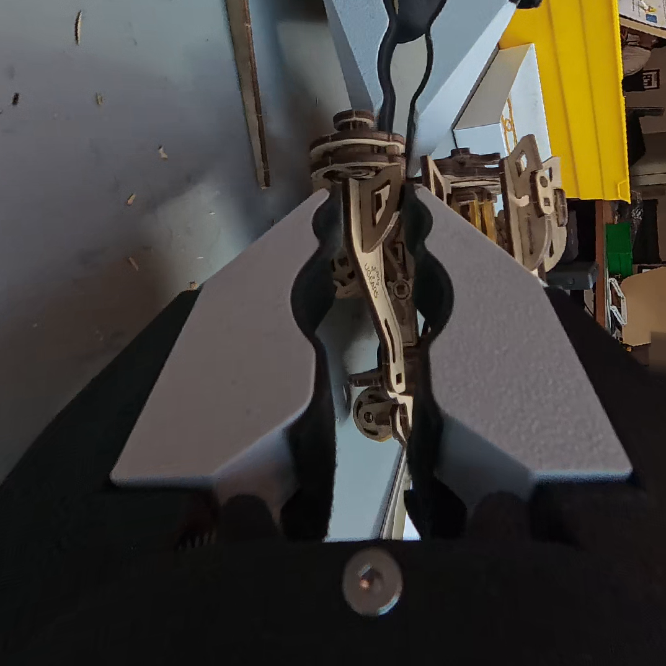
- range to the surface at [364, 536]: 23 centimetres.
- range delta the surface at [563, 259] minus the surface at [380, 332]: 51 centimetres.
- camera proximity the surface at [413, 143] vs the surface at [333, 325]: The surface at [413, 143].
- the surface at [307, 26] to the surface at [302, 348] straight line: 15 centimetres.
- the surface at [307, 26] z-depth: 18 centimetres.
